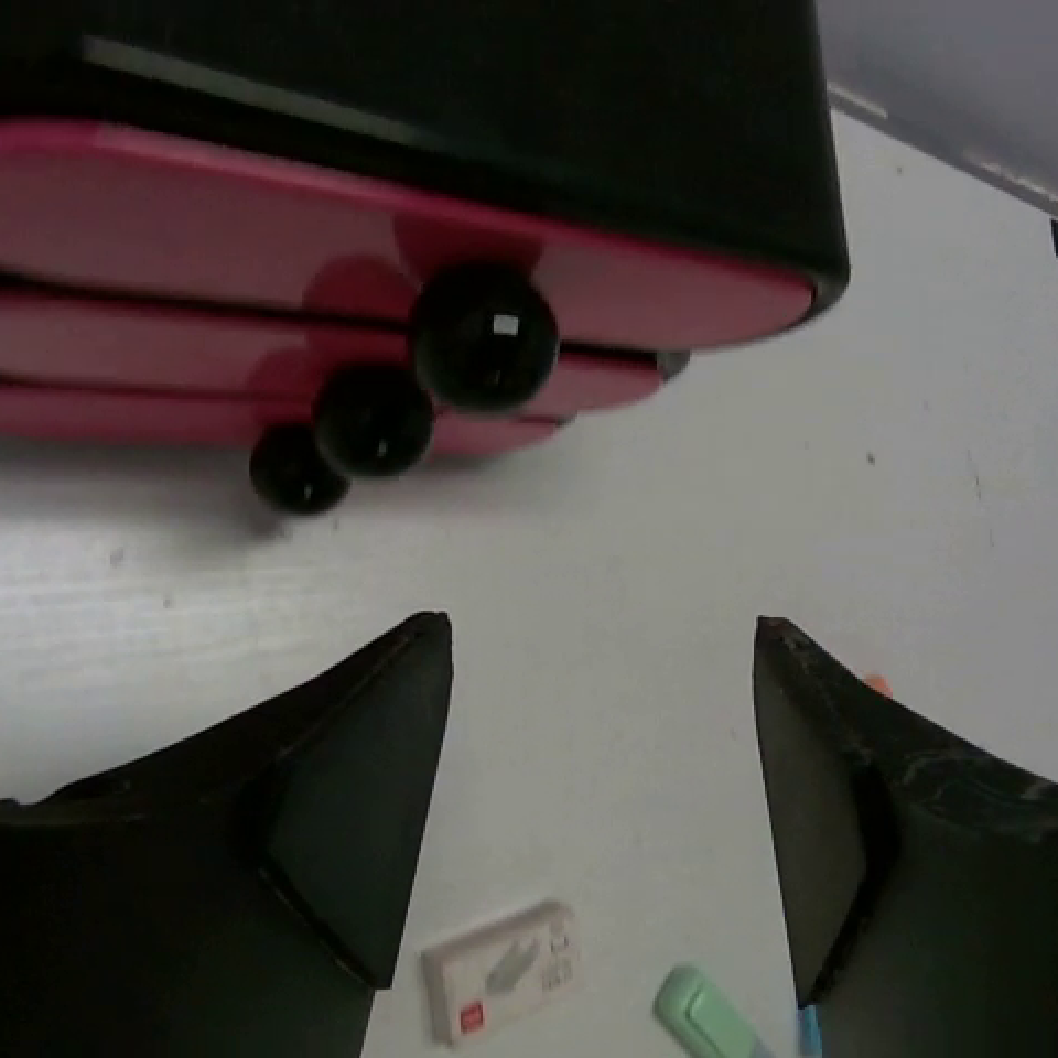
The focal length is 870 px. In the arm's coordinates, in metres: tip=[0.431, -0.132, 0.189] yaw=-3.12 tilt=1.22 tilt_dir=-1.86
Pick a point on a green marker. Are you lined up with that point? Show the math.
Green marker: pixel (702, 1019)
Where the gripper would land if it went straight down: (273, 680)
Gap right in the image ≈ 0.177 m
Gap up in the image ≈ -0.131 m
Image right, in the arm's axes = (cos(yaw), sin(yaw)) = (cos(-3.12), sin(-3.12)) = (-1.000, -0.022)
Image up, in the arm's axes = (-sin(yaw), cos(yaw)) = (0.022, -1.000)
Move = gap right · image right + gap up · image up = 0.177 · (-1.000, -0.022) + (-0.131) · (0.022, -1.000) = (-0.180, 0.127) m
New position = tip + move = (0.431, -0.132) + (-0.180, 0.127) = (0.251, -0.005) m
Distance to move = √((-0.180)² + 0.127²) = 0.220 m
Lined up (within 0.02 m)? 0.220 ≥ 0.02, so no
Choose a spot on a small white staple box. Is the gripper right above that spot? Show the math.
Small white staple box: pixel (486, 979)
Where the gripper would land if it went straight down: (273, 680)
Gap right in the image ≈ 0.076 m
Gap up in the image ≈ -0.101 m
Image right, in the arm's axes = (cos(yaw), sin(yaw)) = (cos(-3.12), sin(-3.12)) = (-1.000, -0.022)
Image up, in the arm's axes = (-sin(yaw), cos(yaw)) = (0.022, -1.000)
Move = gap right · image right + gap up · image up = 0.076 · (-1.000, -0.022) + (-0.101) · (0.022, -1.000) = (-0.078, 0.099) m
New position = tip + move = (0.431, -0.132) + (-0.078, 0.099) = (0.353, -0.033) m
Distance to move = √((-0.078)² + 0.099²) = 0.126 m
Lined up (within 0.02 m)? 0.126 ≥ 0.02, so no
